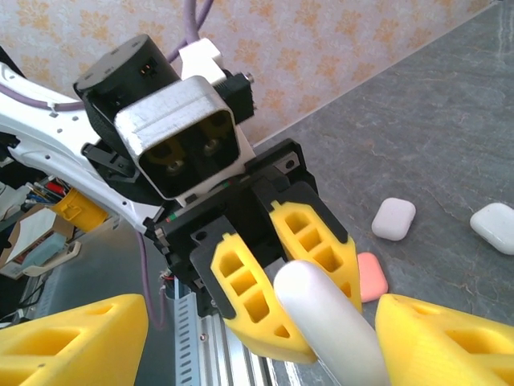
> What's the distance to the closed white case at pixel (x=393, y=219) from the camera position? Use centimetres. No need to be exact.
Maybe 41 cm.
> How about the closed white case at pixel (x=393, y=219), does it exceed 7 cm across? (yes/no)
No
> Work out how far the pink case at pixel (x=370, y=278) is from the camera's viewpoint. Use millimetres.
Depth: 373 mm.
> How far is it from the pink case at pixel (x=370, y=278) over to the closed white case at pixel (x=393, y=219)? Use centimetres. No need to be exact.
About 9 cm.
